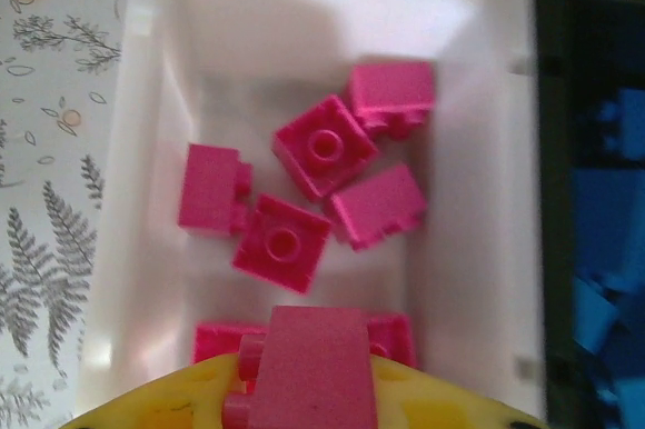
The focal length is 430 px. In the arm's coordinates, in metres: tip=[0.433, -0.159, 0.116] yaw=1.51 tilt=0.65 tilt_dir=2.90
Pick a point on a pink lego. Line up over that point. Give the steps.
Pink lego: at (309, 386)
Going straight down, the gripper lands at: (301, 378)
Offset right in the image ≈ -0.002 m
Offset up in the image ≈ 0.003 m
Image right, in the arm's axes = (cos(yaw), sin(yaw)) = (cos(1.51), sin(1.51)) = (0.061, 0.998)
Image up, in the arm's axes = (-sin(yaw), cos(yaw)) = (-0.998, 0.061)
Move = offset right · image right + offset up · image up = -0.002 · (0.061, 0.998) + 0.003 · (-0.998, 0.061) = (-0.003, -0.002) m
Target = tip + move = (0.433, -0.159) + (-0.003, -0.002) = (0.430, -0.161) m
Distance to move = √((-0.003)² + (-0.002)²) = 0.004 m
Lined up before the move (within 0.02 m)? 0.004 < 0.02, so yes
